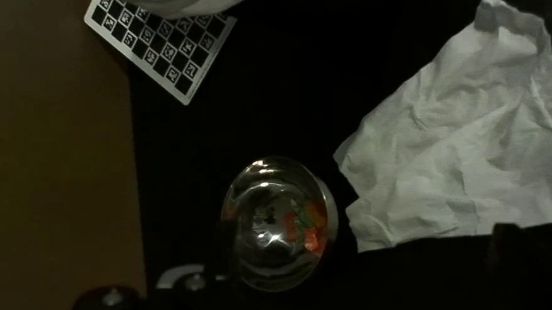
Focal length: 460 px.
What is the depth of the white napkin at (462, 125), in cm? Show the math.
Real size: about 15.8 cm
Edges: (444, 46), (487, 233)
Size in pixels = sqrt((487 - 444)^2 + (233 - 46)^2) = 192 px
Distance = focal length * real size / size in pixels = 460 * 15.8 / 192 = 37.9 cm
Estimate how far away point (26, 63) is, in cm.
52.7
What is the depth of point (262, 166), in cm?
42.4
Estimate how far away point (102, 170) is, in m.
0.583
